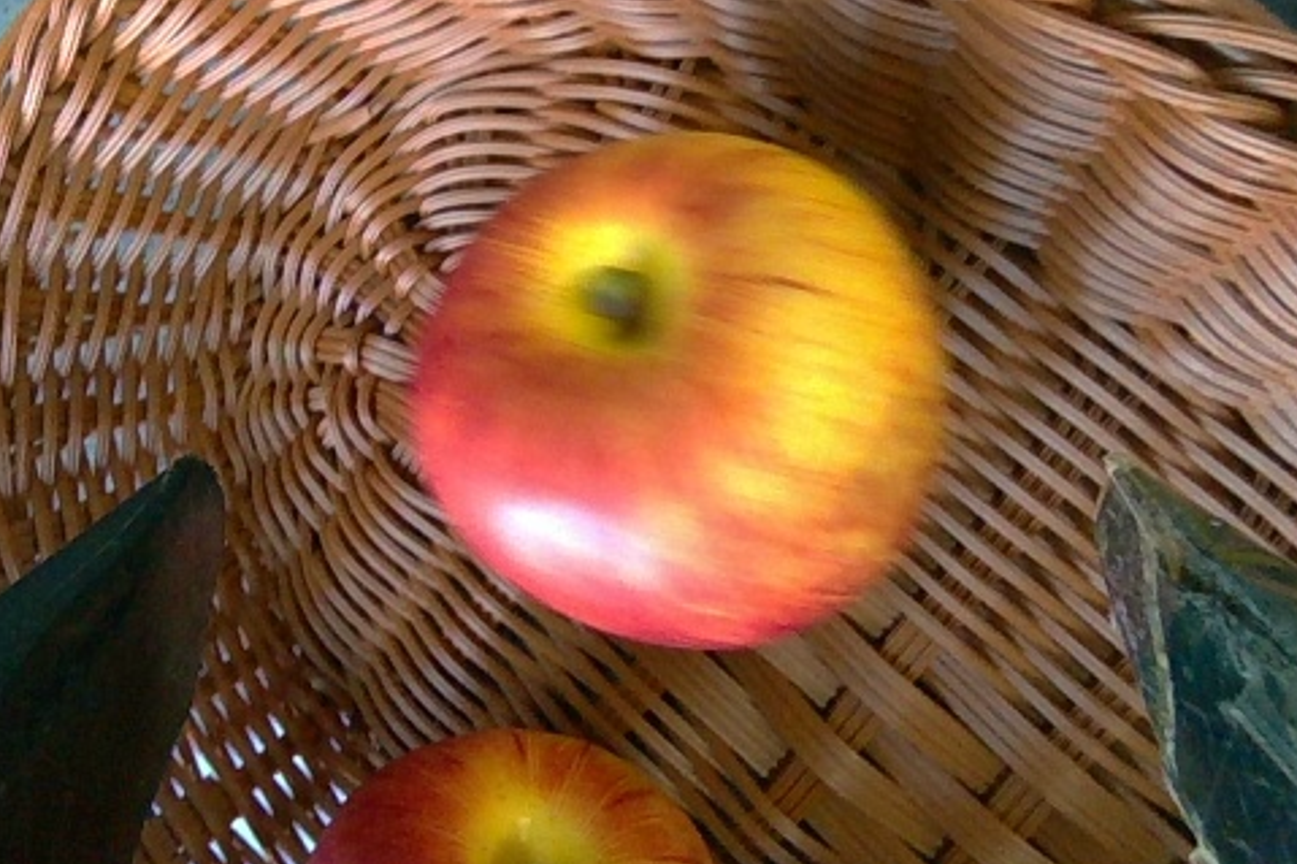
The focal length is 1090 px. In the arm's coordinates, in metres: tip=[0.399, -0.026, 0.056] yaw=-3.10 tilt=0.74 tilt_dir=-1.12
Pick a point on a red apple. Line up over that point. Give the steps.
Red apple: pixel (494, 816)
Spot straight below the gripper: (704, 486)
Gap right in the image ≈ -0.040 m
Gap up in the image ≈ -0.053 m
Image right, in the arm's axes = (cos(yaw), sin(yaw)) = (cos(-3.10), sin(-3.10)) = (-0.999, -0.042)
Image up, in the arm's axes = (-sin(yaw), cos(yaw)) = (0.042, -0.999)
Move = gap right × image right + gap up × image up = -0.040 × (-0.999, -0.042) + (-0.053) × (0.042, -0.999) = (0.038, 0.055) m
New position = tip + move = (0.399, -0.026) + (0.038, 0.055) = (0.437, 0.029) m
Distance to move = √(0.038² + 0.055²) = 0.067 m
Lined up before moving (within 0.02 m)? 0.067 ≥ 0.02, so no
